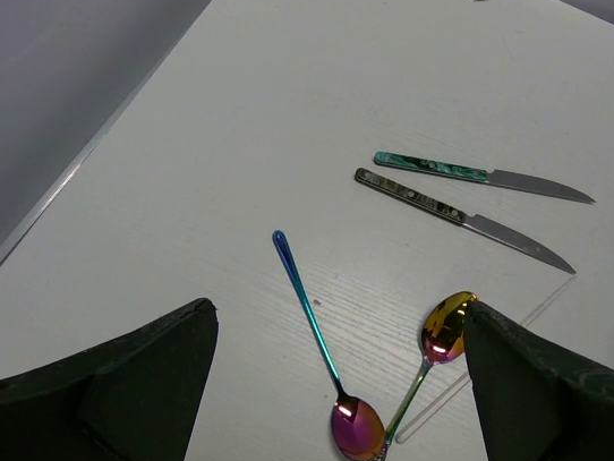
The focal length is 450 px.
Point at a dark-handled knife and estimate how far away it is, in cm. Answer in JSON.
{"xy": [479, 224], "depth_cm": 43.5}
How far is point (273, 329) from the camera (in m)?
0.379
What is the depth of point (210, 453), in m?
0.342
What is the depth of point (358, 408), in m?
0.352
